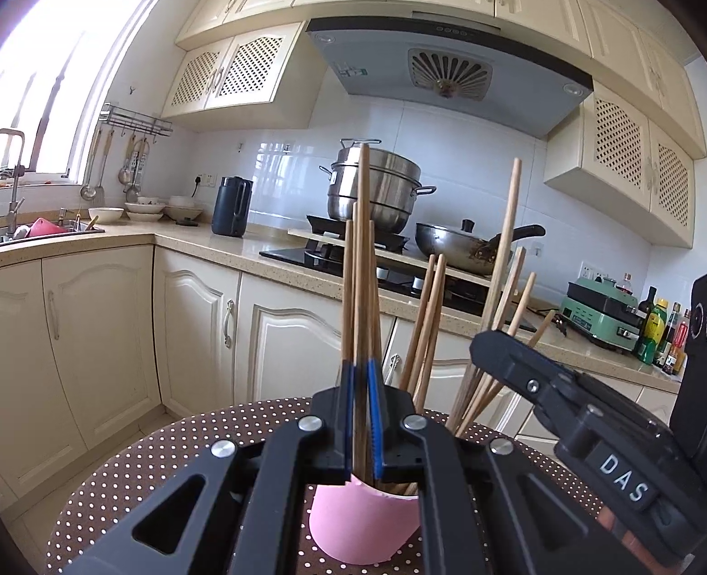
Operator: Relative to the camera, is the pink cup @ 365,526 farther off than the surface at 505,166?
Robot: No
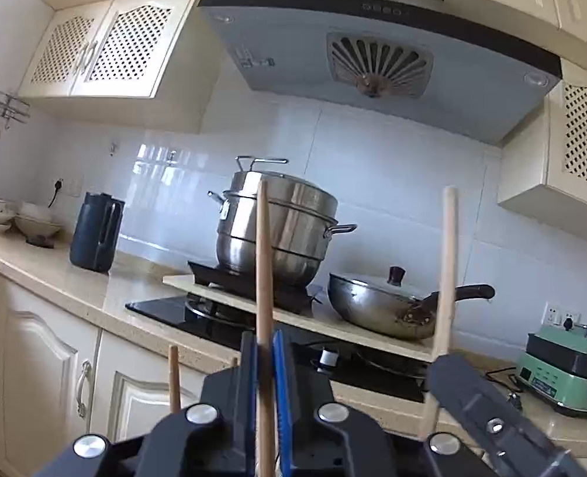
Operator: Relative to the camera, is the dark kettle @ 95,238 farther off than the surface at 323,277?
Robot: No
